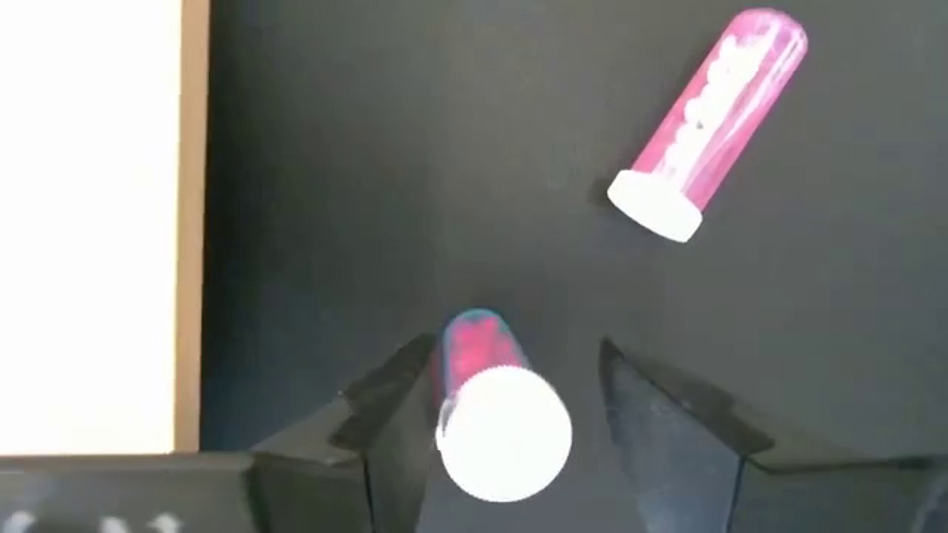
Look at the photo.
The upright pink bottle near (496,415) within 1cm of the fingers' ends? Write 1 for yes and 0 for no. 0
